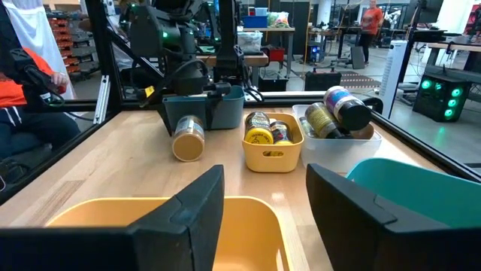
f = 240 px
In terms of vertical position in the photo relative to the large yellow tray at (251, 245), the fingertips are further up.
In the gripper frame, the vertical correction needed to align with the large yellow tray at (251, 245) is 147mm down.
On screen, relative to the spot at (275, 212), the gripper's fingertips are higher.
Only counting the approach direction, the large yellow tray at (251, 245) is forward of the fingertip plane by 107mm.
